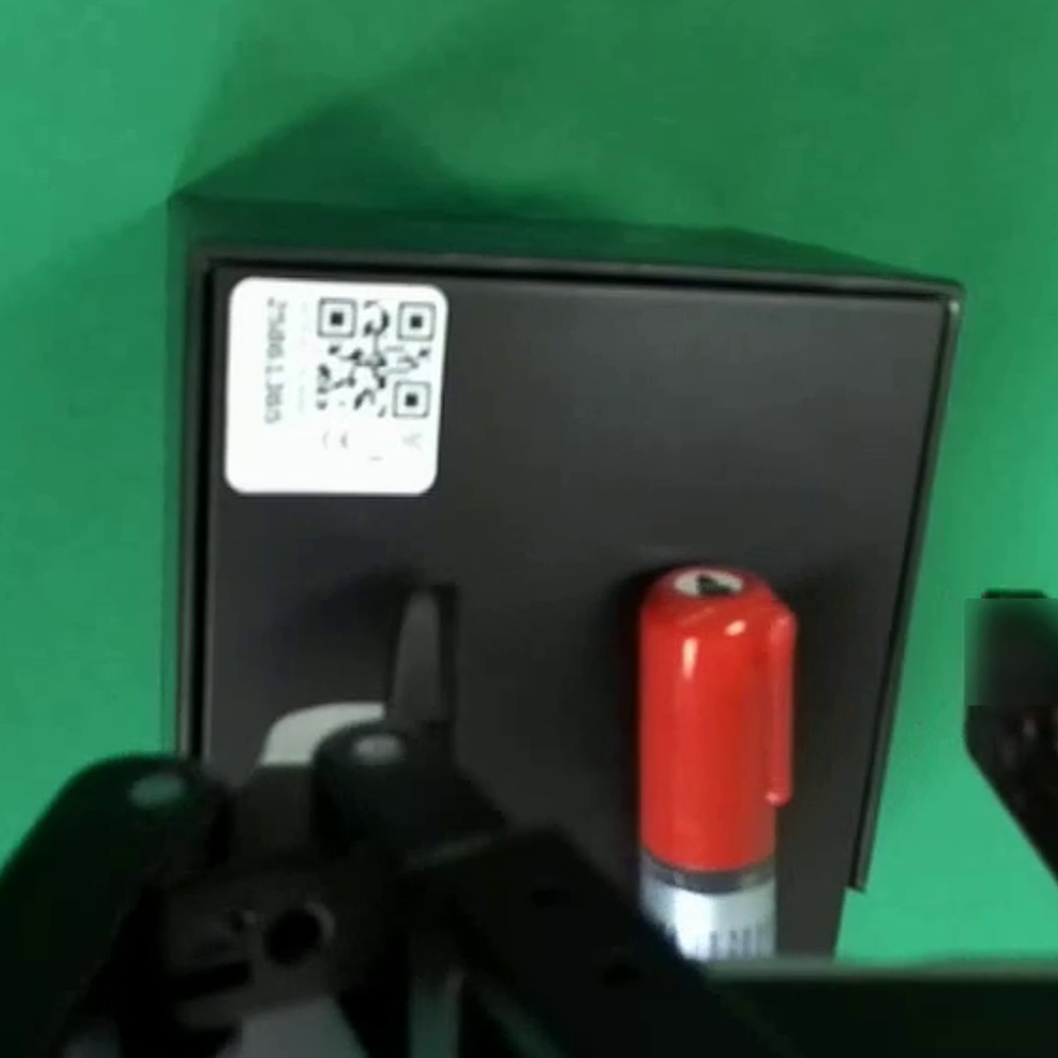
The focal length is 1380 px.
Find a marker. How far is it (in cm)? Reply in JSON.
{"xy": [717, 623], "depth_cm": 17.4}
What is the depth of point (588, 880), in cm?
9.7
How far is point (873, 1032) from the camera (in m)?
0.090
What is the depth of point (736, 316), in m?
0.175
